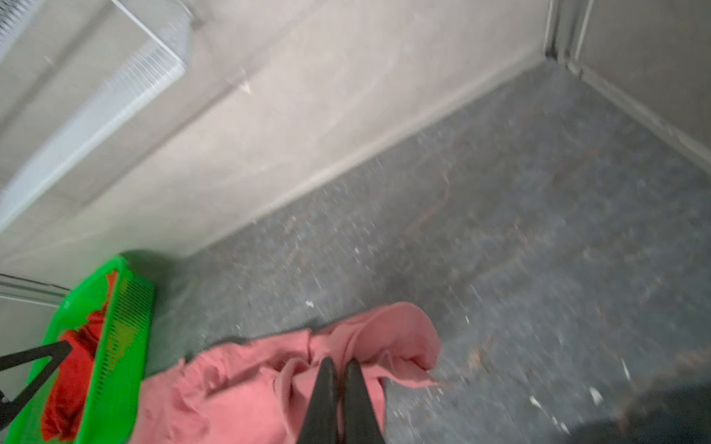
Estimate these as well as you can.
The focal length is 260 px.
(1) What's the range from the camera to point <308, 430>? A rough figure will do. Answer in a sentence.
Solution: The estimated depth of point <308, 430> from the camera is 6 cm.
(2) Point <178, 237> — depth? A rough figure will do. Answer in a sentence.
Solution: Looking through the camera, point <178, 237> is about 58 cm away.
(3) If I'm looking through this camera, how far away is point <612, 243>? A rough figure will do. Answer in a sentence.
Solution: In camera coordinates, point <612, 243> has a depth of 28 cm.
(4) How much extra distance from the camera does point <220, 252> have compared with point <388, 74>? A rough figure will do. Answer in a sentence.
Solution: Subtracting the depth of point <388, 74> from that of point <220, 252> gives 14 cm.
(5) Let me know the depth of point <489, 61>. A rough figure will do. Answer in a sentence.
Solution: The z-distance from the camera to point <489, 61> is 43 cm.
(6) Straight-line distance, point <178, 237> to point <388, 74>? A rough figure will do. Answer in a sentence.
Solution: In the real scene, point <178, 237> and point <388, 74> are separated by 56 cm, point to point.
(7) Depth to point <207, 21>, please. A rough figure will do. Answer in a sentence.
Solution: Point <207, 21> sits 31 cm from the camera.
